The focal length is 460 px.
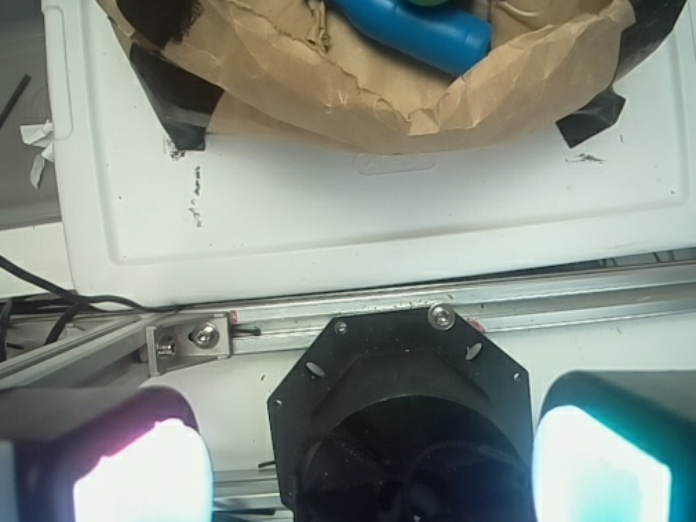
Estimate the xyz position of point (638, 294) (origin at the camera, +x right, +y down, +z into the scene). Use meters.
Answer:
(0.175, 0.020, 0.265)

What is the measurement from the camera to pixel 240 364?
272mm

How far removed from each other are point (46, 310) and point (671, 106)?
41.4 centimetres

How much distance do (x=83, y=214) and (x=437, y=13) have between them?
0.242m

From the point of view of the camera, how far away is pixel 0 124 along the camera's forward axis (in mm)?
290

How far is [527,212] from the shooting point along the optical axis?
0.268 meters

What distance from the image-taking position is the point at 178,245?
0.273m

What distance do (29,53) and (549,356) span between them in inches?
15.22

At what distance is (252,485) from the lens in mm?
269

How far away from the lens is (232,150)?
0.273 meters

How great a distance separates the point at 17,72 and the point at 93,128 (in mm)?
78

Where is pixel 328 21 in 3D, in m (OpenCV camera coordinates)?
(-0.012, -0.148, 0.276)

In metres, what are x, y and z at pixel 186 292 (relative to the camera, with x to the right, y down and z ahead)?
(-0.097, 0.019, 0.273)

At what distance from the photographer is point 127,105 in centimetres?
27.5

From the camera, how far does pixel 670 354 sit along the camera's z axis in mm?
264

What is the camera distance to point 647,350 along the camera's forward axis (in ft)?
0.868

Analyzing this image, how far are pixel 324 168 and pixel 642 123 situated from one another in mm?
198

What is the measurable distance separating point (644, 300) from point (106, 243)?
12.90 inches
